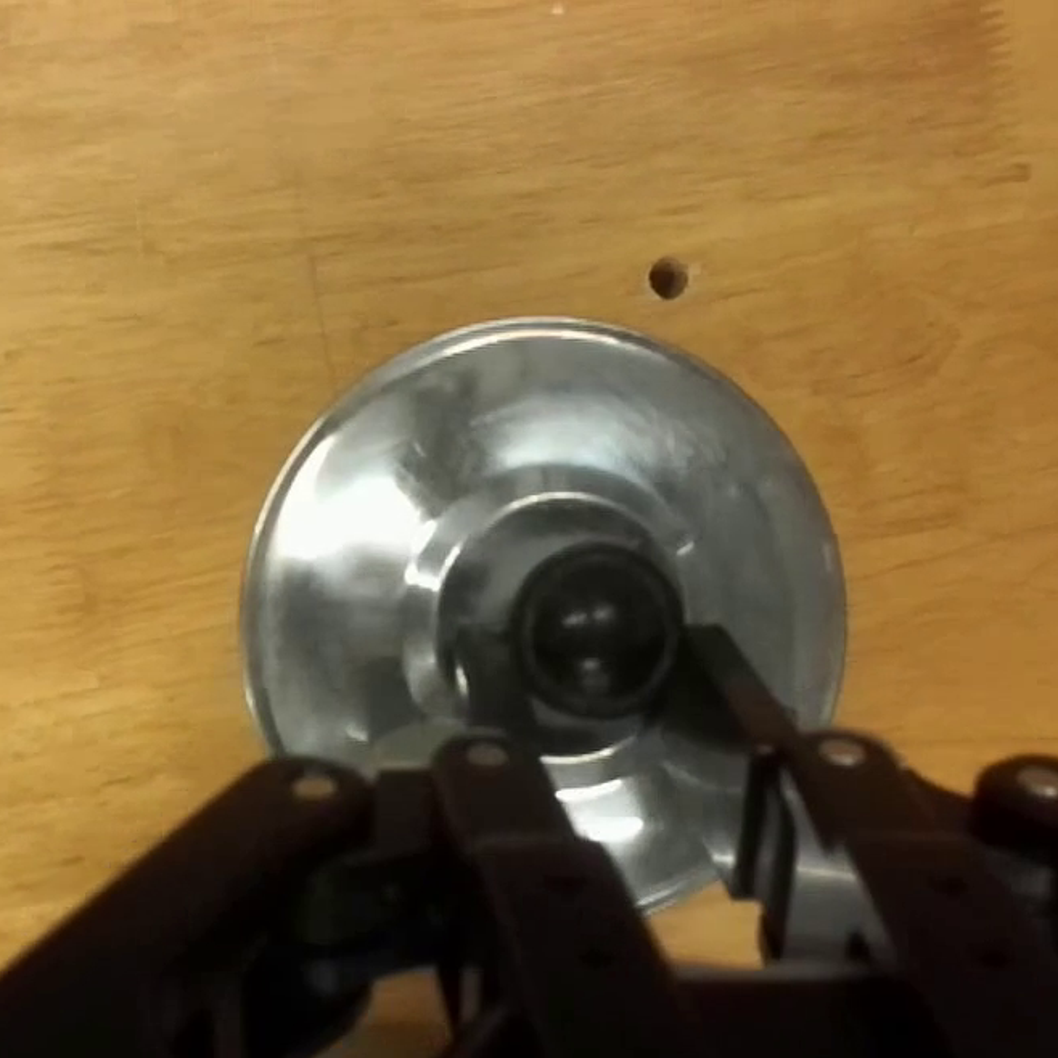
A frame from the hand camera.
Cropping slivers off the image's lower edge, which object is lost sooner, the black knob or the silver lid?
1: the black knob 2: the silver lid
1
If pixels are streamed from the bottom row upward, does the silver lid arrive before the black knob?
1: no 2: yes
1
